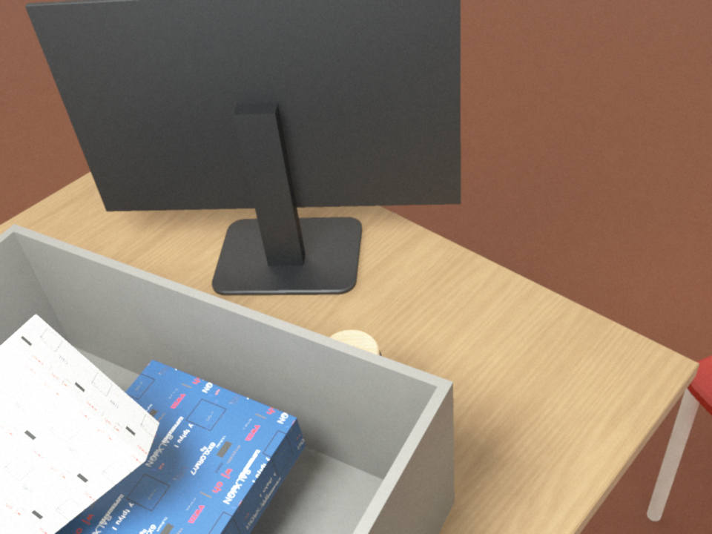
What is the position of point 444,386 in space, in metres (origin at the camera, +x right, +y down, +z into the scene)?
(0.084, 0.114, 0.755)

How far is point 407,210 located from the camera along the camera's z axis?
2452 mm

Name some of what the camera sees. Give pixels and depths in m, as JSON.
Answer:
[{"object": "monitor", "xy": [264, 119], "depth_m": 1.029}]

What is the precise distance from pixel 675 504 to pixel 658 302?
0.59 metres

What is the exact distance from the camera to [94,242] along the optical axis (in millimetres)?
1309

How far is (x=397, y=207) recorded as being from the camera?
246.6 cm

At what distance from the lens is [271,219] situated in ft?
3.76

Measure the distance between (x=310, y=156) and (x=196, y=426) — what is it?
419mm

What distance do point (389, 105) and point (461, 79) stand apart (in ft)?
6.68

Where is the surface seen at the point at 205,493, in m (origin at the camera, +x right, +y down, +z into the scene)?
(-0.151, 0.227, 0.797)

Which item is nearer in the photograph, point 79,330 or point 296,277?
point 79,330

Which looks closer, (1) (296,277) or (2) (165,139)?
(2) (165,139)

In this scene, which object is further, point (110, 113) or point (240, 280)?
point (240, 280)

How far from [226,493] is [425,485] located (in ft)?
0.65

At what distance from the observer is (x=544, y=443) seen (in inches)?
37.56

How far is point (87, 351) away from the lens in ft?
3.68

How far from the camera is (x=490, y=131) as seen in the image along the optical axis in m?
2.71

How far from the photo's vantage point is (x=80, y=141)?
1.11 metres
